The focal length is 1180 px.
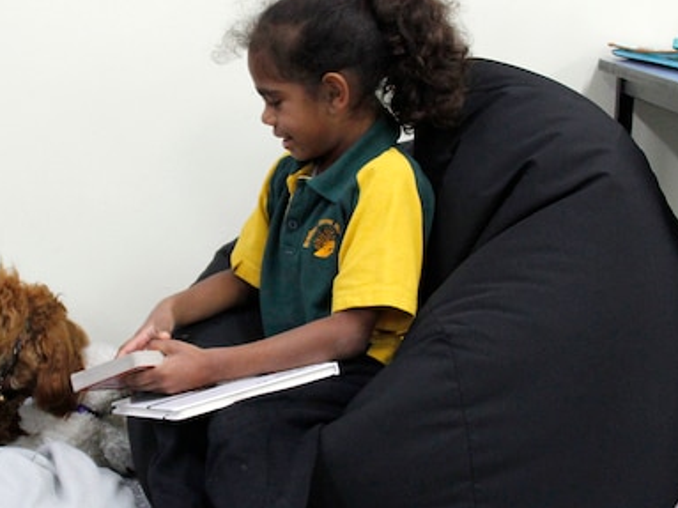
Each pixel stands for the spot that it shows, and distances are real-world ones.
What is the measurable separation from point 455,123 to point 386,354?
412 mm

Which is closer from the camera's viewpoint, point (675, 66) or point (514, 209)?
point (514, 209)

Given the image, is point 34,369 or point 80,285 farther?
point 80,285

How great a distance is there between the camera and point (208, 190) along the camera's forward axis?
2493mm

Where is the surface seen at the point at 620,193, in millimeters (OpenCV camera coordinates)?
(419, -90, 1849)

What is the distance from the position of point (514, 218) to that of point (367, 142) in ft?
0.82

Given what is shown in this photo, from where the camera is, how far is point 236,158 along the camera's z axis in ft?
8.14

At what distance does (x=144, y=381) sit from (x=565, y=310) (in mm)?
617

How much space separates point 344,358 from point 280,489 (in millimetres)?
279

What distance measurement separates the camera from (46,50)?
2420 millimetres

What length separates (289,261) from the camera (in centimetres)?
190

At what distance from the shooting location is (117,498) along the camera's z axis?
1.79m

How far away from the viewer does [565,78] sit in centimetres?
252

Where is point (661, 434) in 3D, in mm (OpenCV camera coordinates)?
(480, 272, 1844)

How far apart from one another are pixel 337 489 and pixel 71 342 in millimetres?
686

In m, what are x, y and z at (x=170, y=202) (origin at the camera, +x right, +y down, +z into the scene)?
(-0.36, -0.11, 2.50)

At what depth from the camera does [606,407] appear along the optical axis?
5.74ft

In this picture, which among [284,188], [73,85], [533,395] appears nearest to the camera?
[533,395]

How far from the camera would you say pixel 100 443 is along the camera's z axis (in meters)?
2.17

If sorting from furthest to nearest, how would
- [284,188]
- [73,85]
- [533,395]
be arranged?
1. [73,85]
2. [284,188]
3. [533,395]

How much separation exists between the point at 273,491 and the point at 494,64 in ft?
3.05

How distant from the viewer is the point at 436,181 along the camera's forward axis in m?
1.99

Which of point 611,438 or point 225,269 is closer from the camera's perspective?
point 611,438
